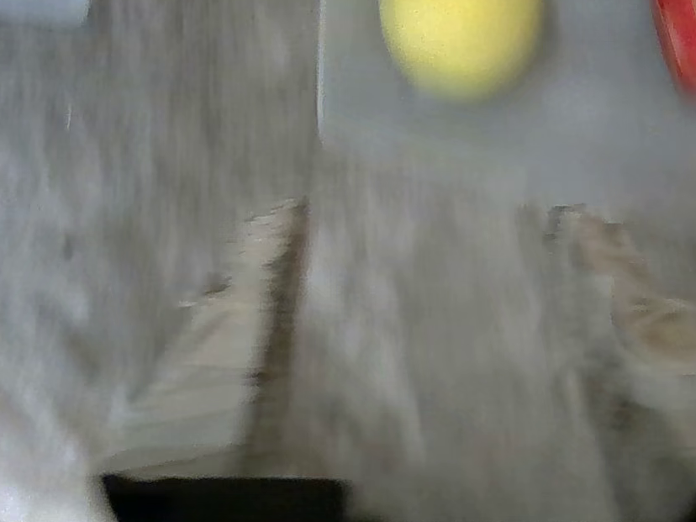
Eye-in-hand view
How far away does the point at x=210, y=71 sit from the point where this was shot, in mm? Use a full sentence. In camera coordinates, the point at x=210, y=71 has a depth of 320 millimeters.
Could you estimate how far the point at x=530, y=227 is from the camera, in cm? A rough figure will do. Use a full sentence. The z-distance from the camera to the point at x=530, y=227 is 29 centimeters.
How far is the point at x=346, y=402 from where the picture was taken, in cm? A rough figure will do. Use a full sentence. The distance between the lens and the point at x=346, y=402 is 42 centimeters.
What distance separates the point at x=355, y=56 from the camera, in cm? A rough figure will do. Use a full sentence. Relative to the camera, the point at x=355, y=56 sits at a depth of 28 centimeters.
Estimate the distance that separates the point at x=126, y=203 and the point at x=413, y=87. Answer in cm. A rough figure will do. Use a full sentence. The distance separating the point at x=126, y=203 and the point at x=413, y=87 is roughly 24 centimeters.
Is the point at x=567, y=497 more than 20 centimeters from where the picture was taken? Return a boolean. true
